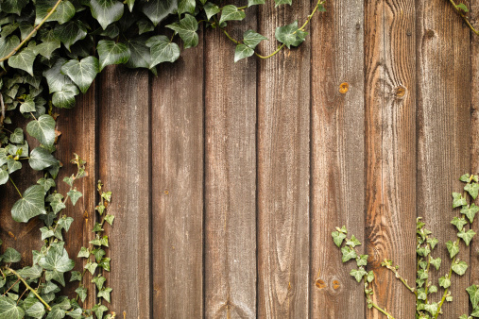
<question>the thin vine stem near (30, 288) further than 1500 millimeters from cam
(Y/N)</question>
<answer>N</answer>
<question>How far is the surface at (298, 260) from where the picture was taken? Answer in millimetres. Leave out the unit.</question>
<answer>693</answer>
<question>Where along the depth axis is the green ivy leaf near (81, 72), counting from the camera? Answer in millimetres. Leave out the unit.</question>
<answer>662</answer>
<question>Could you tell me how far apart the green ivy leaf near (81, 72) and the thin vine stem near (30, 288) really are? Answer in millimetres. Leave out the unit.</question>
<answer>411</answer>
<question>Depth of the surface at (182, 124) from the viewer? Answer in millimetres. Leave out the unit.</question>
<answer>702</answer>
